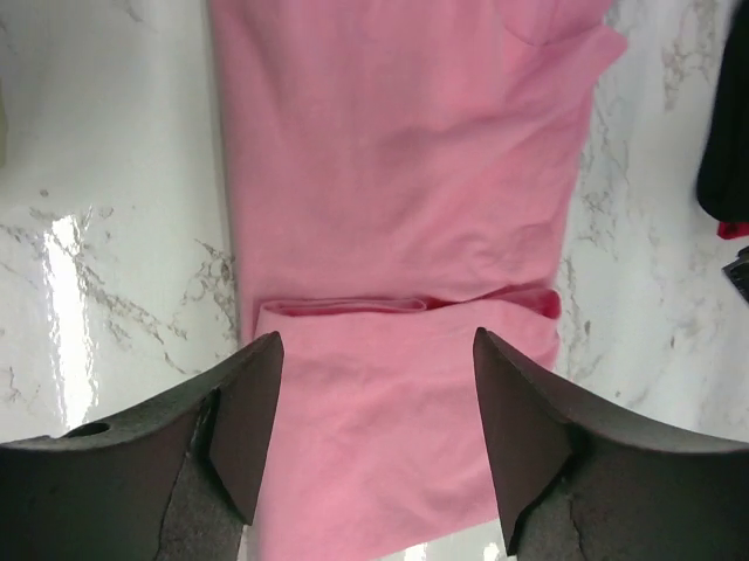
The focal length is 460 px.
> Report the distance the light pink t-shirt located at (406, 134) lies ahead of the fingertips along the gripper's heading.
[A] 104 mm
[B] 161 mm
[B] 161 mm
> left or right to line up w/ the light pink t-shirt located at (406, 134)?
[A] right
[B] left
[A] right
